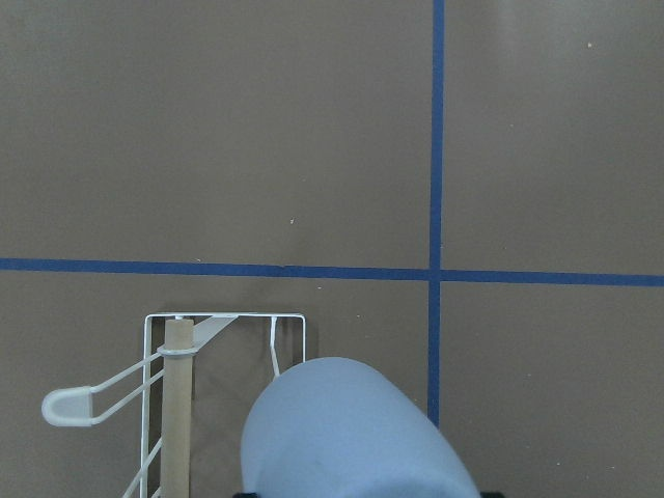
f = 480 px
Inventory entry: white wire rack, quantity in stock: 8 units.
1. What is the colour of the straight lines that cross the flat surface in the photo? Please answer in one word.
Blue
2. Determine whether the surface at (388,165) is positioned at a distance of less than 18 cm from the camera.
no
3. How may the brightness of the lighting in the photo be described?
Fairly dim
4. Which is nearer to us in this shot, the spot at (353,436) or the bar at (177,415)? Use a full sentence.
Weighing the spot at (353,436) against the bar at (177,415) for camera distance, the nearer is the spot at (353,436).
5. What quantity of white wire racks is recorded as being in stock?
8 units
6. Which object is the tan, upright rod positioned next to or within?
The white wire rack
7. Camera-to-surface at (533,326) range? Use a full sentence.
The surface at (533,326) has a depth from the camera of 42.6 cm.
